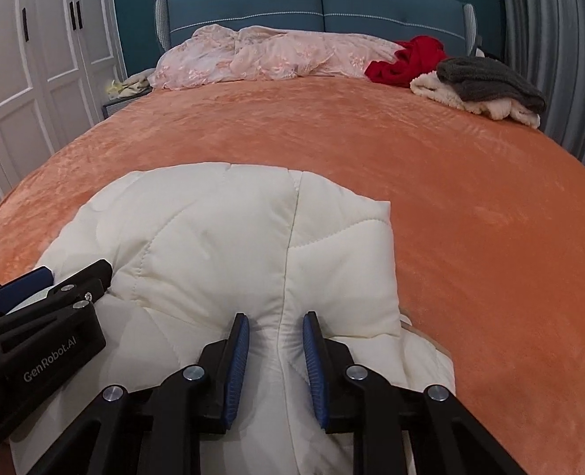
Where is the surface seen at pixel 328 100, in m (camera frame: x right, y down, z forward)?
(0.091, -0.339, 0.608)

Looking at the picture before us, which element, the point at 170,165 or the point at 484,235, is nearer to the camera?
the point at 484,235

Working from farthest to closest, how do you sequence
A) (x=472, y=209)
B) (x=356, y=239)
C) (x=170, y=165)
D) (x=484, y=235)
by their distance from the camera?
(x=170, y=165) > (x=472, y=209) > (x=484, y=235) > (x=356, y=239)

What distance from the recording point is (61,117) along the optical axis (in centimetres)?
97.6

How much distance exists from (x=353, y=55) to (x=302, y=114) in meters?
0.716

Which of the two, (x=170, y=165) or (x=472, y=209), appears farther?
(x=170, y=165)

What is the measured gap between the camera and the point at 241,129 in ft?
1.466

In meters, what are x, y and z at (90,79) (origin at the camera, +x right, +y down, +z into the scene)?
(-1.231, -1.018, 1.131)

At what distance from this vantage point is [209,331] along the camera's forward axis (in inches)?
4.43

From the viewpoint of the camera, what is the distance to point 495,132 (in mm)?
529

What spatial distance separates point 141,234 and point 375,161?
0.970 ft

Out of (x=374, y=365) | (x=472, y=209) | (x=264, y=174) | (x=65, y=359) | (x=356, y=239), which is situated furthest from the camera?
(x=472, y=209)

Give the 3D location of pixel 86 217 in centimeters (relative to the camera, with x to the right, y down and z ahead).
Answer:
(-14.9, -1.7, 15.7)

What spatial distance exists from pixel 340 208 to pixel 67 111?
67.06 inches

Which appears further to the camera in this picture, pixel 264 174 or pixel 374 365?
pixel 264 174

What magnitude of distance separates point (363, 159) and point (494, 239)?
0.627ft

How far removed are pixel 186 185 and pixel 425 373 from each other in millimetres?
157

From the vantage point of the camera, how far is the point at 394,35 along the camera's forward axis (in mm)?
1103

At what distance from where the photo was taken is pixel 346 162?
329 mm

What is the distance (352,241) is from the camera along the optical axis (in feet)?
0.399

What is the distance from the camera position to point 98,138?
1.816ft

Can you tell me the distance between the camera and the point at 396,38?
3.646ft

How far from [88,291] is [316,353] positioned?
0.106 m
